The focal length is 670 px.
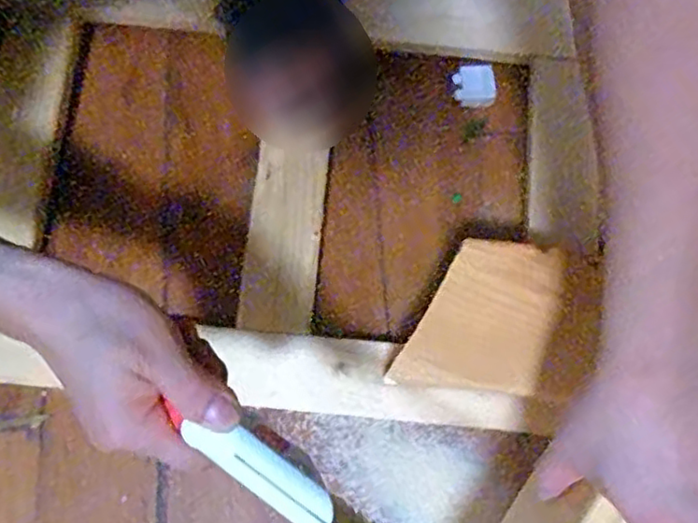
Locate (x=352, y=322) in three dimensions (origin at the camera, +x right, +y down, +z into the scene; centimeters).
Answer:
(0.3, 4.9, 53.7)

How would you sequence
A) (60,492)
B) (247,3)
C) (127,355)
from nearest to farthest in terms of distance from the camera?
(127,355), (60,492), (247,3)

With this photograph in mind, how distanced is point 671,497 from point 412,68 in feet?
1.341

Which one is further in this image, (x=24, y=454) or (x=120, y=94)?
(x=120, y=94)

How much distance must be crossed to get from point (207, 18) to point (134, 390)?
1.261 feet

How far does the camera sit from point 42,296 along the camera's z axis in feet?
1.046

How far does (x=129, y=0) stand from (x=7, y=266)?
0.343m

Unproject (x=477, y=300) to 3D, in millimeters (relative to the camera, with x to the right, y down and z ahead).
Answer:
(87, 26, 453)

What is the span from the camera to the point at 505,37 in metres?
0.581

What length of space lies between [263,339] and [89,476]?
6.49 inches

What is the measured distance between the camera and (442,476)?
0.513m

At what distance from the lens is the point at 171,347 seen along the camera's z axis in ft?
1.001

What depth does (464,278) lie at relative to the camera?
0.458 meters

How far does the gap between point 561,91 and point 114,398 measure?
44.0 centimetres

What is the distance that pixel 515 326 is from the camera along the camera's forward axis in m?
0.447

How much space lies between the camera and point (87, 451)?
1.677 feet

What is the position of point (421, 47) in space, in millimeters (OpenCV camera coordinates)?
(65, -189, 591)

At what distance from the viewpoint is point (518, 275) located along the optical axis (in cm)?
45.8

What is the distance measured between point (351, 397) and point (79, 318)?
25.3cm

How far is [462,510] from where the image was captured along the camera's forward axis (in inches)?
19.76

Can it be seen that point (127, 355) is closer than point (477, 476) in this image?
Yes

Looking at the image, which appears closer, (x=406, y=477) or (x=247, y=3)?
(x=406, y=477)

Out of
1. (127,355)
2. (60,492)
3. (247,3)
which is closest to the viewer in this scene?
(127,355)
